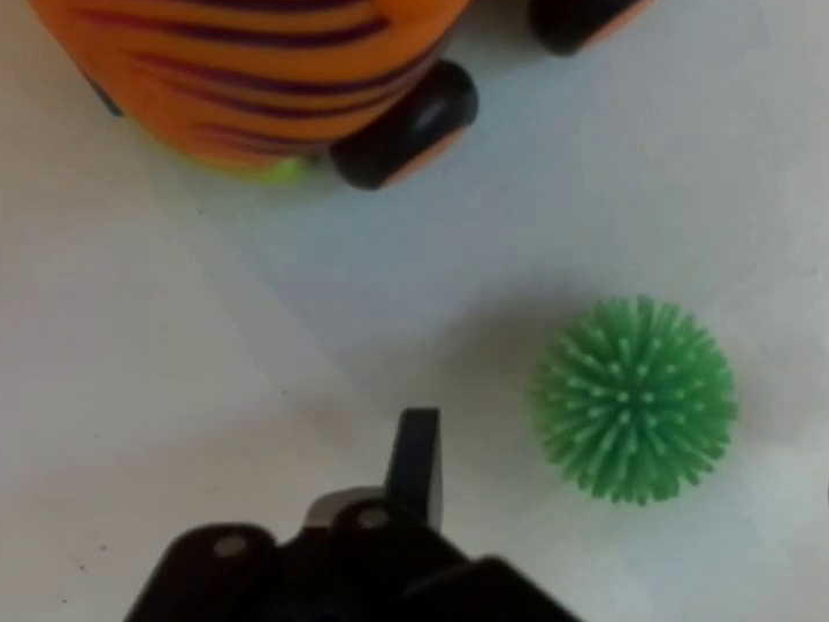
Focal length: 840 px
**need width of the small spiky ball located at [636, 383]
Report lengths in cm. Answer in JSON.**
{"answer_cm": 3.8}

